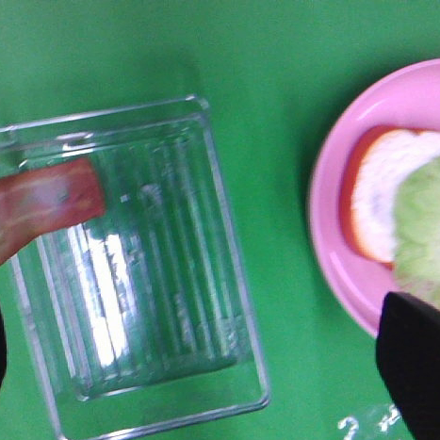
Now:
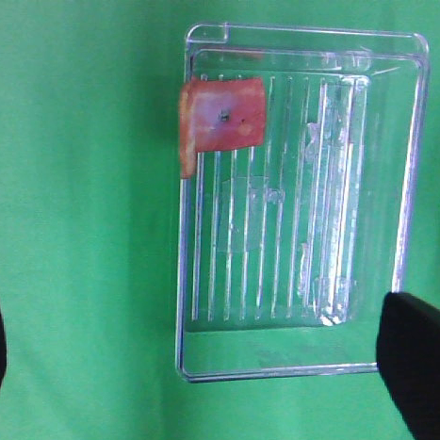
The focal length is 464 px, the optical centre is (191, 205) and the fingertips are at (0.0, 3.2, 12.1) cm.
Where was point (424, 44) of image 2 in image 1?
[202, 103]
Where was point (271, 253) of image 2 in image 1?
[147, 310]
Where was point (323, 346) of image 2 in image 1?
[212, 391]
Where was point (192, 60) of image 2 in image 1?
out of view
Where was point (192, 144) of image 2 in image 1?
out of view
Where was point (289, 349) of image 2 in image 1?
[178, 400]
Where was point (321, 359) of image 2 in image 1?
[206, 405]
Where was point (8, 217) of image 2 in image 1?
out of view
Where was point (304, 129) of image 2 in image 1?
[143, 191]
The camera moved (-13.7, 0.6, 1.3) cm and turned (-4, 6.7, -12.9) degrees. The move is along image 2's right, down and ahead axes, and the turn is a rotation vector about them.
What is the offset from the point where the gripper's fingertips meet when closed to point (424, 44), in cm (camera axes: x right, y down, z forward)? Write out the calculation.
In image 1: (202, 103)
Lens distortion: small
Corrected for the turn = (202, 103) rotated by (4, -6.7, 12.9) degrees = (174, 68)
Shift in x = 174 − 424 = -250 px
Pixels from centre = 174 − 191 = -17 px
Depth = (focal length × move right − pixels from centre × move ahead) ÷ shift = (464 × (-13.7) − (-17) × 1.3) ÷ (-250) = (-6356.8 − (-22.1)) ÷ (-250) = -6334.7 ÷ (-250) = 25.3 cm
Right of the camera ≈ 12.6 cm
Down from the camera ≈ -8.7 cm
Offset = (right, down, depth) − fingertips = (12.6, -8.7, 25.3) − (0.0, 3.2, 12.1) = (12.6, -11.9, 13.2) cm
Between the fingers? no
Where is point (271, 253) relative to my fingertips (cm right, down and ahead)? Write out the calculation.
In image 1: (147, 310)
Lens distortion: small
Corrected for the turn = (147, 310) rotated by (4, -6.7, 12.9) degrees = (74, 260)
Shift in x = 74 − 271 = -197 px
Pixels from centre = 74 − 191 = -117 px
Depth = (focal length × move right − pixels from centre × move ahead) ÷ shift = (464 × (-13.7) − (-117) × 1.3) ÷ (-197) = (-6356.8 − (-152.1)) ÷ (-197) = -6204.7 ÷ (-197) = 31.5 cm
Right of the camera = (x − centre x) × depth ÷ focal length = (271 − 191) × 31.5 ÷ 464 = 5.4 cm
Down from the camera = (y − centre y) × depth ÷ focal length = (253 − 205) × 31.5 ÷ 464 = 3.3 cm
Offset = (right, down, depth) − fingertips = (5.4, 3.3, 31.5) − (0.0, 3.2, 12.1) = (5.4, 0.1, 19.4) cm
Between the fingers? no
